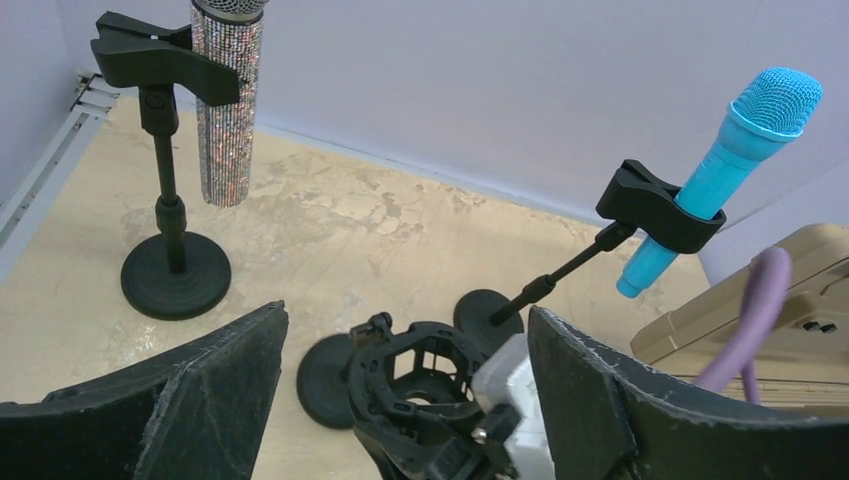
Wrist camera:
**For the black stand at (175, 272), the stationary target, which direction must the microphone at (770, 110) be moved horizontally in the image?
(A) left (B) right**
(A) left

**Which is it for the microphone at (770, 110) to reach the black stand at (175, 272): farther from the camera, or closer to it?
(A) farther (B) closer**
(A) farther

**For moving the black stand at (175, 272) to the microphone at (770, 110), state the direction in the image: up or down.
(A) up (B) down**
(A) up

